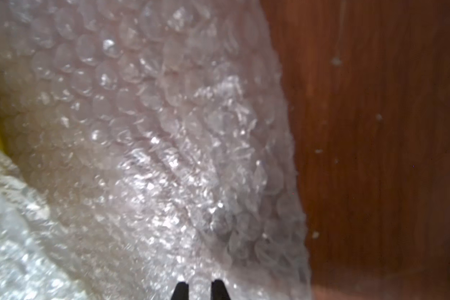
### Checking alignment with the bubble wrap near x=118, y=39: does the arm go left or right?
left

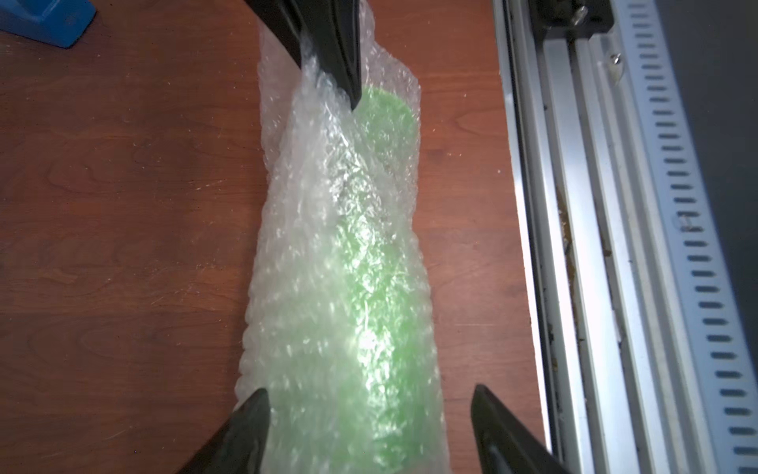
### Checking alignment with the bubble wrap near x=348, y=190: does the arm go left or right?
left

